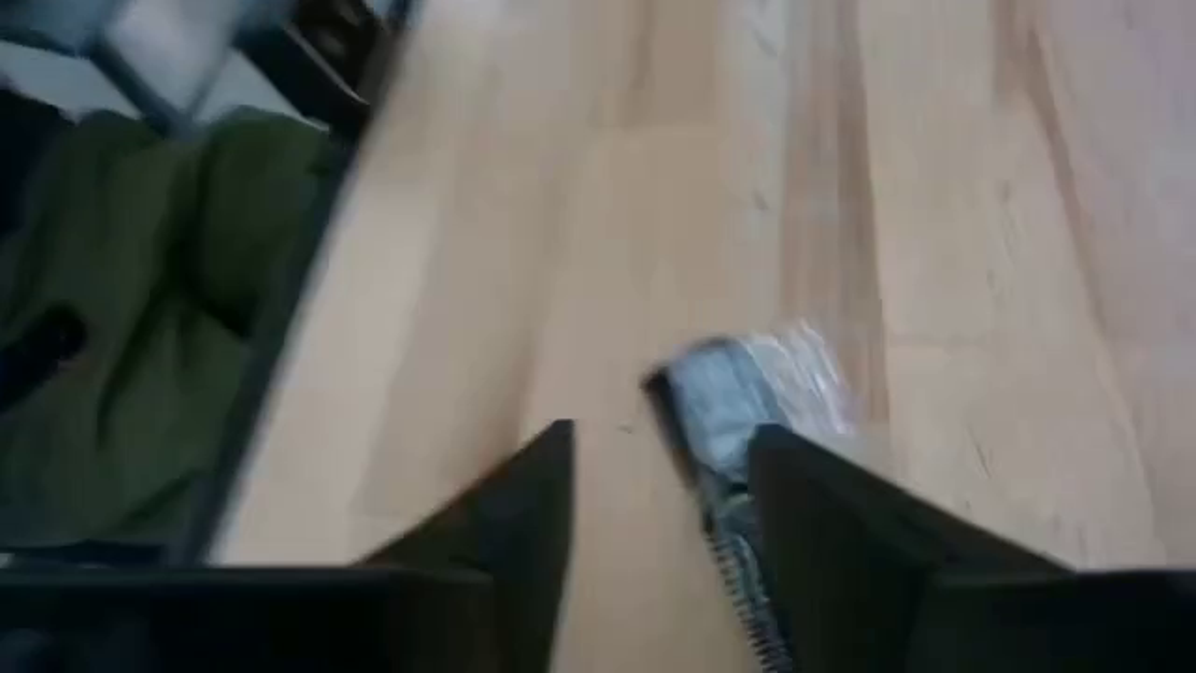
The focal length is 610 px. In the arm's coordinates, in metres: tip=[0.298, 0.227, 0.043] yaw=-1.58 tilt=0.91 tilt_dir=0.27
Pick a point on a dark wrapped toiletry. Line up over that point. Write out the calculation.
Dark wrapped toiletry: pixel (726, 434)
Spot straight below the gripper: (697, 492)
Offset right in the image ≈ 0.008 m
Offset up in the image ≈ 0.012 m
Image right, in the arm's axes = (cos(yaw), sin(yaw)) = (cos(-1.58), sin(-1.58)) = (-0.009, -1.000)
Image up, in the arm's axes = (-sin(yaw), cos(yaw)) = (1.000, -0.009)
Move = offset right × image right + offset up × image up = 0.008 × (-0.009, -1.000) + 0.012 × (1.000, -0.009) = (0.012, -0.008) m
Goal = tip + move = (0.298, 0.227) + (0.012, -0.008) = (0.310, 0.219) m
Distance to move = √(0.012² + (-0.008)²) = 0.014 m
Lined up before the move (within 0.02 m)? 0.014 < 0.02, so yes
